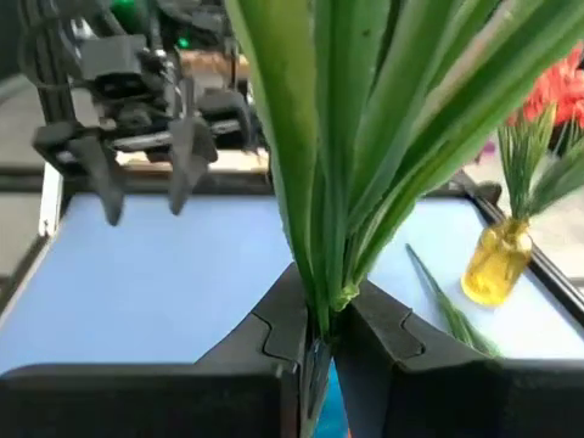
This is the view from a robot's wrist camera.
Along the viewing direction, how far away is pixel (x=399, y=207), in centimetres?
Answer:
Pixel (x=399, y=207) is at a depth of 8.6 cm.
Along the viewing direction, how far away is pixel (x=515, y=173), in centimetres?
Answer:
Pixel (x=515, y=173) is at a depth of 46.9 cm.
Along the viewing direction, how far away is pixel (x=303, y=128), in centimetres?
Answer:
Pixel (x=303, y=128) is at a depth of 7.6 cm.
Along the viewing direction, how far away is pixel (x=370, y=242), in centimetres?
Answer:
Pixel (x=370, y=242) is at a depth of 8.7 cm.
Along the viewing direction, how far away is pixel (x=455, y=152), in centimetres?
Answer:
Pixel (x=455, y=152) is at a depth of 8.5 cm.
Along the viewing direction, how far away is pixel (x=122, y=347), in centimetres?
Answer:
Pixel (x=122, y=347) is at a depth of 43.5 cm.
